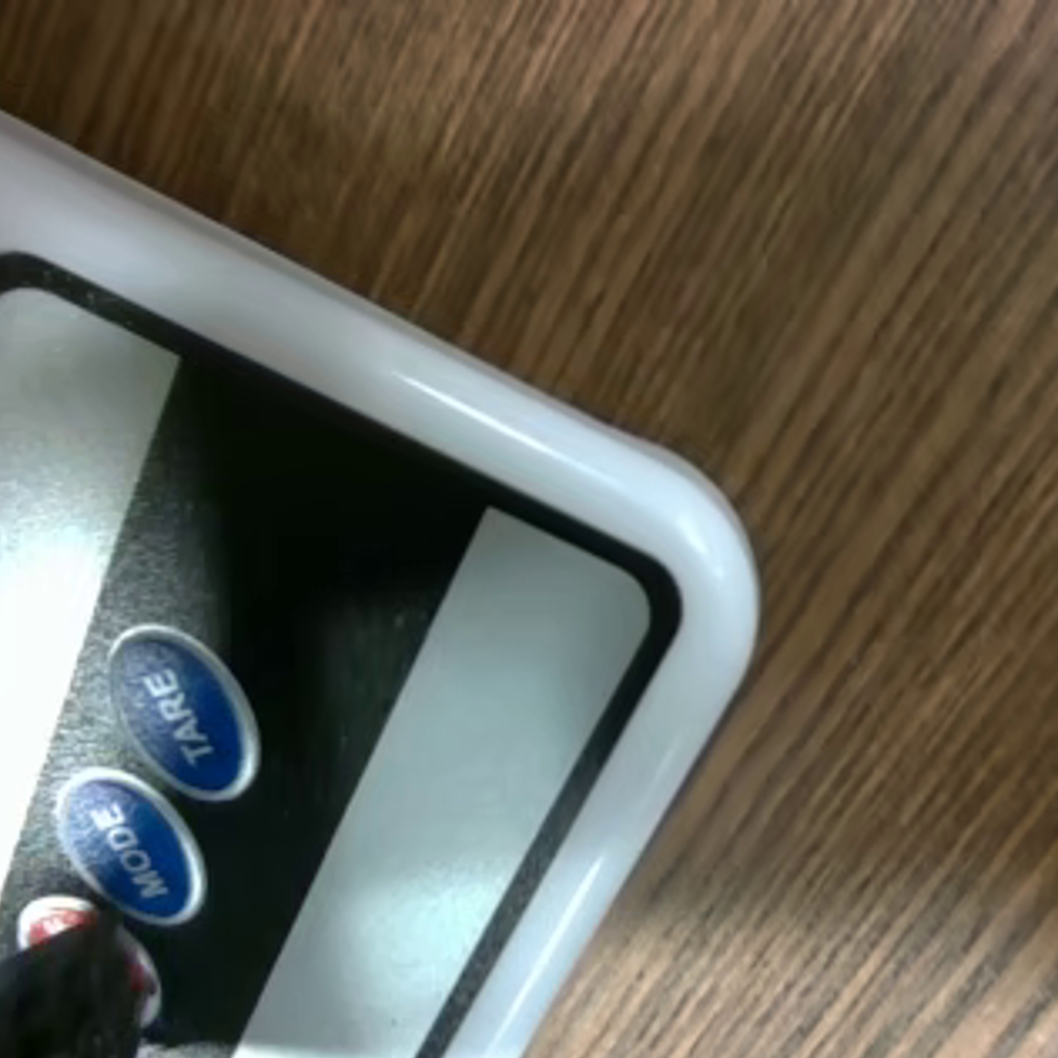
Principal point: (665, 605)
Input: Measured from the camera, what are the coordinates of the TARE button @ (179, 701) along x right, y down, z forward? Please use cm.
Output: [-3.7, 0.7, 8.3]
